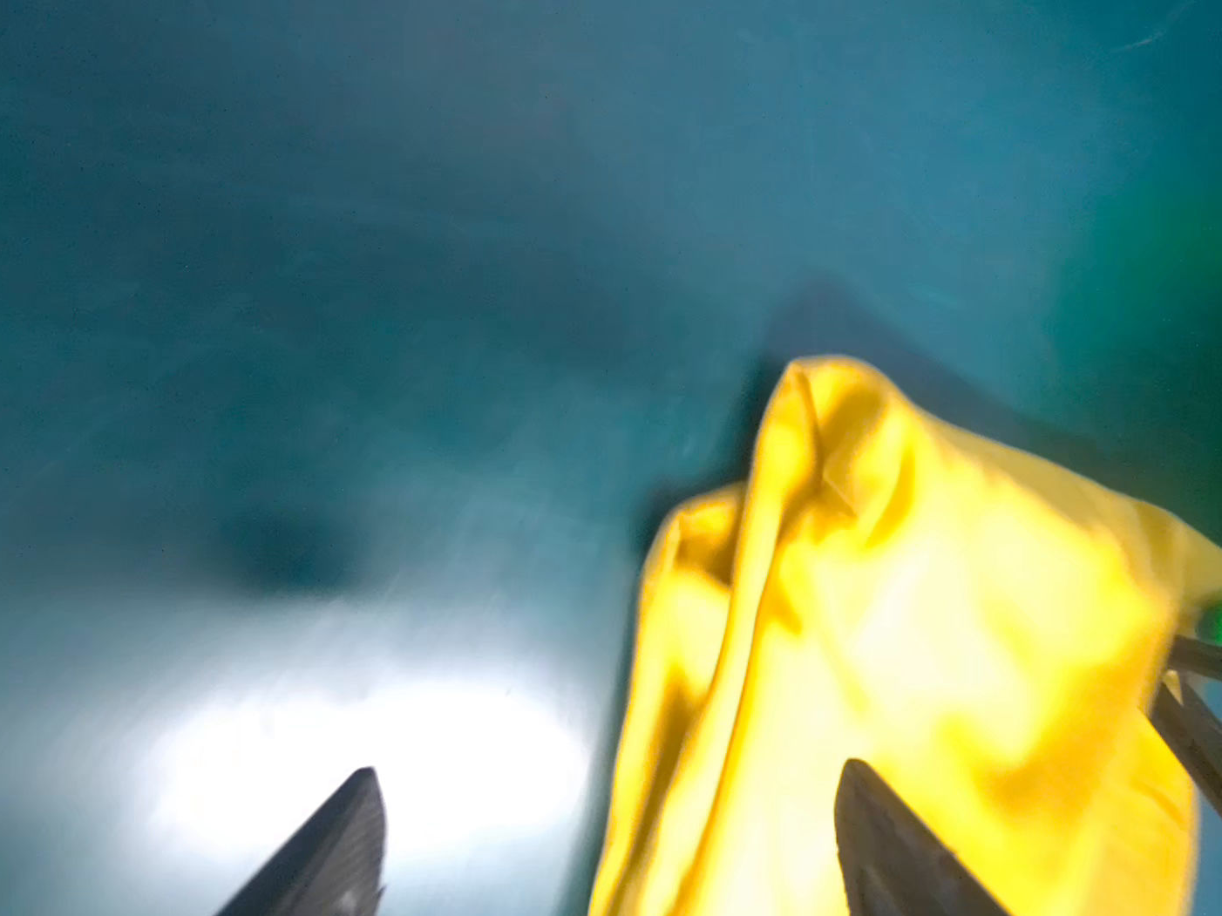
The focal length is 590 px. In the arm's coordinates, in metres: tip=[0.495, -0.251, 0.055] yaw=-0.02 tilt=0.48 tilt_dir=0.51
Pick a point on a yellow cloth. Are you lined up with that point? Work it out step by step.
Yellow cloth: at (921, 606)
Where the gripper would land: (531, 612)
Offset right in the picture ≈ 0.100 m
Offset up in the picture ≈ -0.011 m
Picture right, in the arm's axes = (cos(yaw), sin(yaw)) = (cos(-0.02), sin(-0.02)) = (1.000, -0.020)
Picture up, in the arm's axes = (-sin(yaw), cos(yaw)) = (0.020, 1.000)
Move = offset right × picture right + offset up × picture up = 0.100 × (1.000, -0.020) + (-0.011) × (0.020, 1.000) = (0.100, -0.013) m
Goal = tip + move = (0.495, -0.251) + (0.100, -0.013) = (0.595, -0.264) m
Length of the move = √(0.100² + (-0.013)²) = 0.101 m
Lined up (within 0.02 m)? 0.101 ≥ 0.02, so no
